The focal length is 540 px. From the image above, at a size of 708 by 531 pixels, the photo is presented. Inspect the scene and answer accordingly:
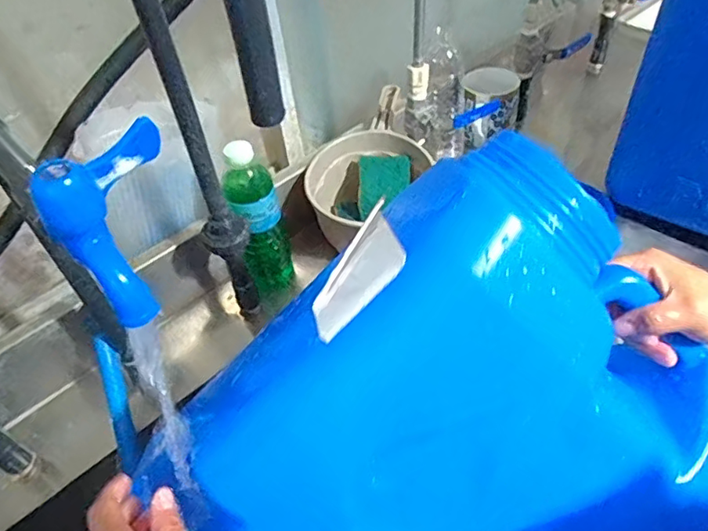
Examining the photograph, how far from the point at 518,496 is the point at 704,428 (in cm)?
15.4

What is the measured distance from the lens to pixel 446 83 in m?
0.802

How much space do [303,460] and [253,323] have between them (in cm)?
37.3

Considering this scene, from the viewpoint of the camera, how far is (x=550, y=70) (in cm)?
108.2

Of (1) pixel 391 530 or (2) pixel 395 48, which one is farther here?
(2) pixel 395 48

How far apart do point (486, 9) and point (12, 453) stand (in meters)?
1.038

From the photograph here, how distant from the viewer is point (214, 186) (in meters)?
0.545

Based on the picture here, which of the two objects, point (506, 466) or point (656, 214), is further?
point (656, 214)

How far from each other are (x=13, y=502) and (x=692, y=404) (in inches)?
25.92

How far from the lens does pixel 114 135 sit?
66.6 cm

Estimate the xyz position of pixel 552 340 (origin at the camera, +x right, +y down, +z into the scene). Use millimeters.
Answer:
(117, 44, 318)

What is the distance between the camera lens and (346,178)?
0.766 metres

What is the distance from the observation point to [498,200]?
0.314 m

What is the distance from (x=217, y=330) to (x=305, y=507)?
43.5 centimetres

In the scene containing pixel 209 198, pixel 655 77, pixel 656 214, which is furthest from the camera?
pixel 656 214

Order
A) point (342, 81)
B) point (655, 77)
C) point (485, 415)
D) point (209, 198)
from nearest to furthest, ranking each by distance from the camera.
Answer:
point (485, 415)
point (209, 198)
point (655, 77)
point (342, 81)

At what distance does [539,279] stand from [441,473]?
13.3 cm

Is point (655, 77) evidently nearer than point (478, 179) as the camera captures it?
No

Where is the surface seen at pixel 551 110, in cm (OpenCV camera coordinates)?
(42.3, -33.1, 115.4)

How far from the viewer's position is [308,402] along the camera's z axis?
334mm

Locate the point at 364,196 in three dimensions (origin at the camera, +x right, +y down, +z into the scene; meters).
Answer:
(0.014, -0.095, 0.739)

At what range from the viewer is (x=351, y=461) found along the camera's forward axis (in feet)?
1.103

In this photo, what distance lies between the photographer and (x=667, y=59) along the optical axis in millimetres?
605
